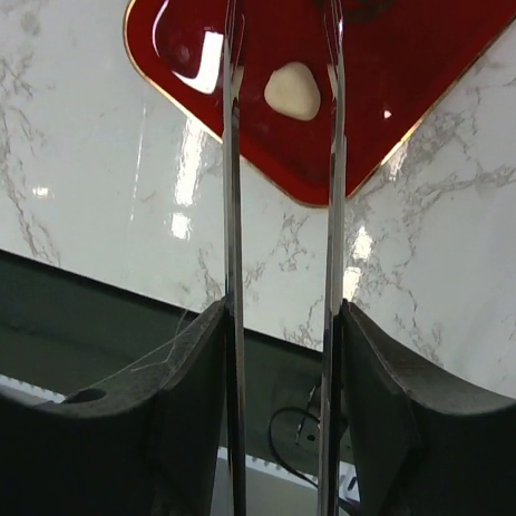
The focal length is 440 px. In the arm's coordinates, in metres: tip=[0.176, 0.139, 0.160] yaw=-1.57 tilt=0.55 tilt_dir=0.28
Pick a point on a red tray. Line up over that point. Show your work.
Red tray: at (416, 33)
Where the gripper would land: (321, 206)
Offset right in the image ≈ 0.051 m
Offset up in the image ≈ 0.101 m
Image right, in the arm's axes = (cos(yaw), sin(yaw)) = (cos(-1.57), sin(-1.57)) = (0.001, -1.000)
Image up, in the arm's axes = (-sin(yaw), cos(yaw)) = (1.000, 0.001)
Move = offset right × image right + offset up × image up = 0.051 × (0.001, -1.000) + 0.101 × (1.000, 0.001) = (0.101, -0.051) m
Goal = tip + move = (0.176, 0.139) + (0.101, -0.051) = (0.277, 0.088) m
Length of the move = √(0.101² + (-0.051)²) = 0.113 m
Already lined up (within 0.02 m)? 0.113 ≥ 0.02, so no
